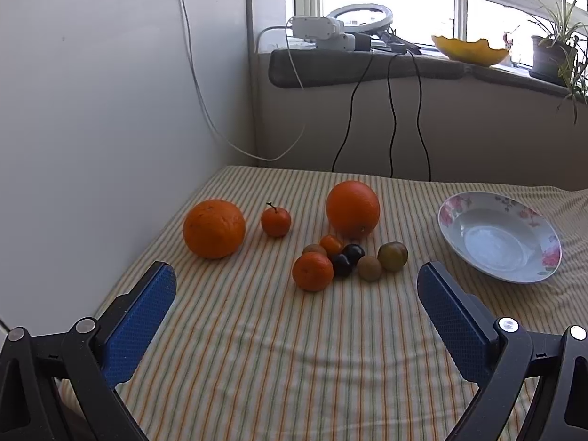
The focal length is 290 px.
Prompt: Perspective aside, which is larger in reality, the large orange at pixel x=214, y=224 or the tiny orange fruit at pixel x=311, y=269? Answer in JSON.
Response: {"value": "large orange"}

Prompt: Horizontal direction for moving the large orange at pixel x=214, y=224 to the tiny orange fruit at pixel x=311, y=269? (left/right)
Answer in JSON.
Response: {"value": "right"}

